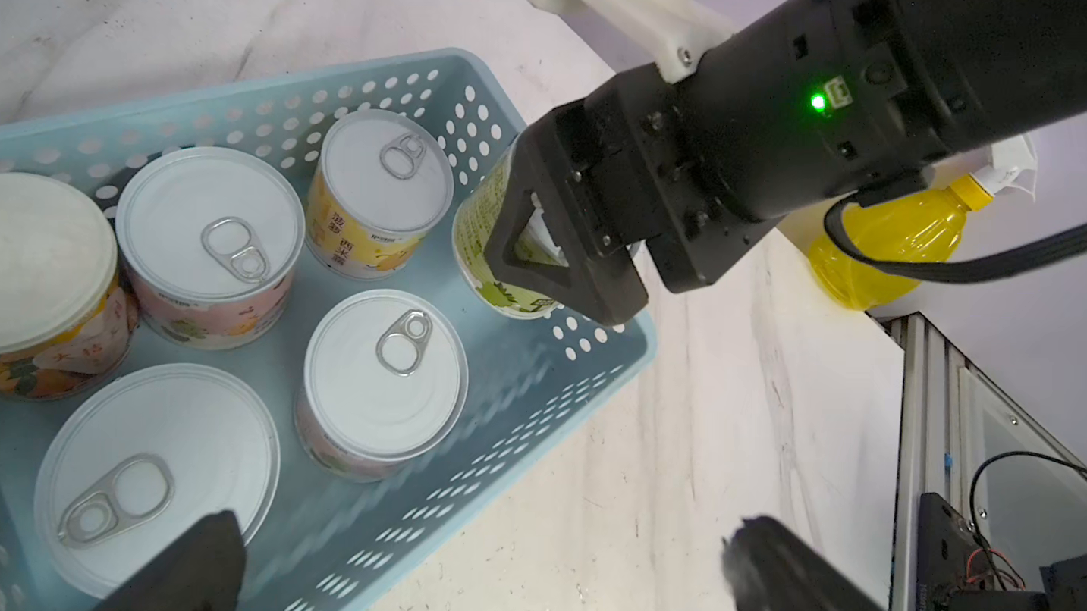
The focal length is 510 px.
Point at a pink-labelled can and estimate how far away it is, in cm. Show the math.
Pixel: (210, 213)
Opposite edges: (209, 148), (209, 349)
Apparent size = 349 − 148 = 201 px
Actual size ≈ 9.2 cm
Distance from the camera = focal length × actual size ÷ apparent size = 510 × 9.2 ÷ 201 = 23.3 cm
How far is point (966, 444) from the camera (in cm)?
50.6
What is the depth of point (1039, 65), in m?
0.114
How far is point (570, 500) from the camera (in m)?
0.314
